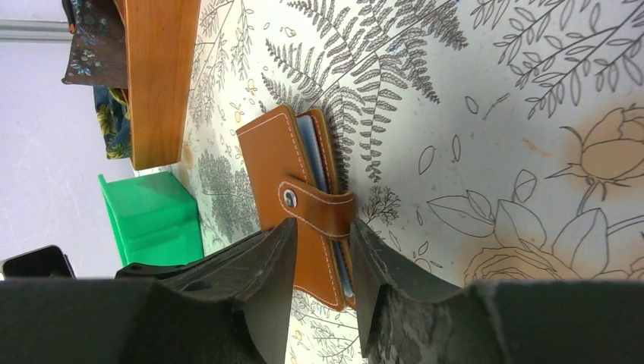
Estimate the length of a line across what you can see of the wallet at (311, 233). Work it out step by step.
Real size ≈ 10.5 cm
Endpoints: (280, 105), (330, 307)
Size in the image = sqrt((330 - 280)^2 + (307 - 105)^2) = 208 px
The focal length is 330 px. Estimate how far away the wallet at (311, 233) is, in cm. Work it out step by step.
Distance = focal length * real size / size in the image = 330 * 10.5 / 208 = 16.7 cm
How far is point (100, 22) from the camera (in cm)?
22.8
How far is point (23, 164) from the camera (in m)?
0.607
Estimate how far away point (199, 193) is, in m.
0.355
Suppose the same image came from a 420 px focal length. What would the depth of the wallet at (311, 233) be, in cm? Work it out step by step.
Distance = focal length * real size / size in the image = 420 * 10.5 / 208 = 21.2 cm
